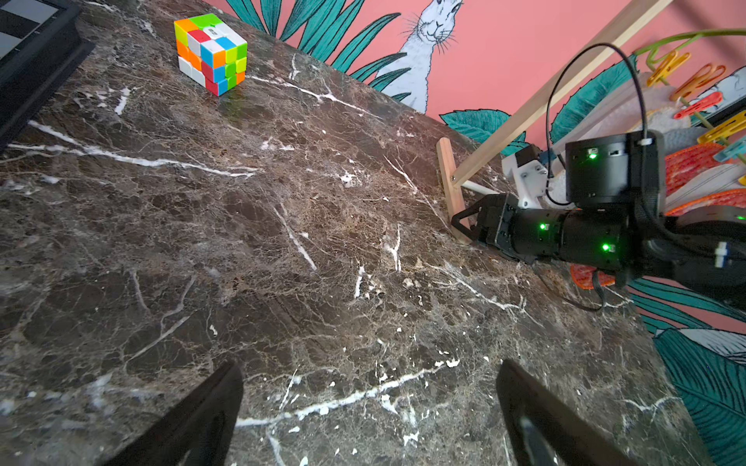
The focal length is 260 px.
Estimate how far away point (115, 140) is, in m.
0.263
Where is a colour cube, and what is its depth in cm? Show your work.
Location: (211, 47)
Endpoints: (178, 58), (246, 51)
Apparent size = √((246 - 178)² + (58 - 51)²) = 68 px
True size ≈ 8.1 cm
Depth = focal length · true size / apparent size = 260 · 8.1 / 68 = 31.0 cm
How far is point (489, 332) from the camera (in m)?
0.363
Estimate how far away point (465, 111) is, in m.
0.603
